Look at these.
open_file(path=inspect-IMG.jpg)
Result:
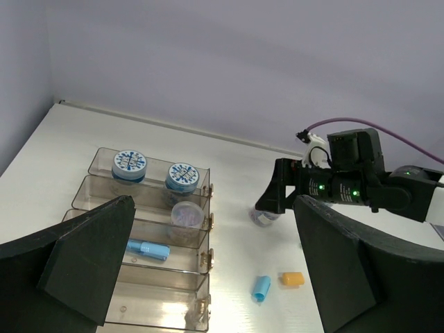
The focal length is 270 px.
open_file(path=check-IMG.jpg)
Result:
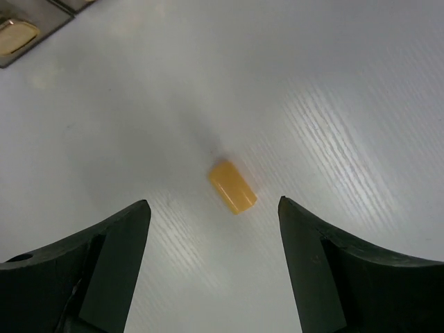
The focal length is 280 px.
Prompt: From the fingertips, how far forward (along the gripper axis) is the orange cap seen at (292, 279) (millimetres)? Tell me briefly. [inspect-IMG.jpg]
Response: Approximately 77 millimetres.

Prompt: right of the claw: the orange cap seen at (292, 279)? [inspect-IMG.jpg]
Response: Yep.

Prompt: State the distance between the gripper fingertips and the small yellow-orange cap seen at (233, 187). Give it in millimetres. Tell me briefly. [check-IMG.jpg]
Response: It's 69 millimetres.

